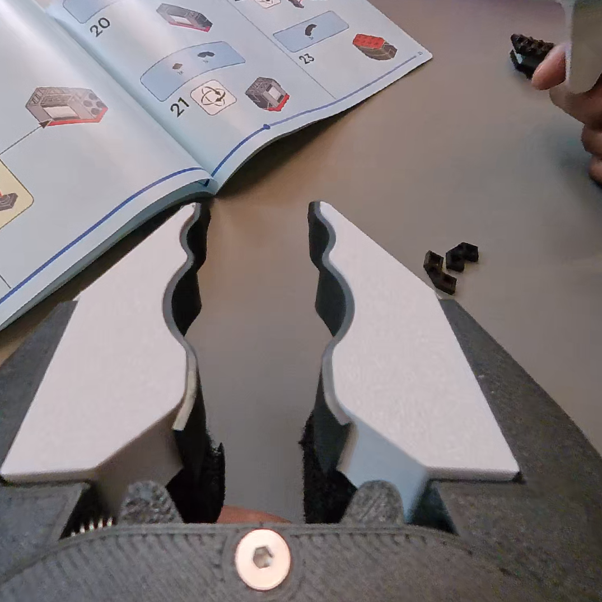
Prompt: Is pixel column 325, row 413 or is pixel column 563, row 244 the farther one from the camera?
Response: Probably pixel column 563, row 244.

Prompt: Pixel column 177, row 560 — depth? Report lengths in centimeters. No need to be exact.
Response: 5 cm or so.

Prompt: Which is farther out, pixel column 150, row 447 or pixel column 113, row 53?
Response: Looks like pixel column 113, row 53.

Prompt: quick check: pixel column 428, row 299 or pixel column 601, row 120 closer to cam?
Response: It looks like pixel column 428, row 299 is nearer.

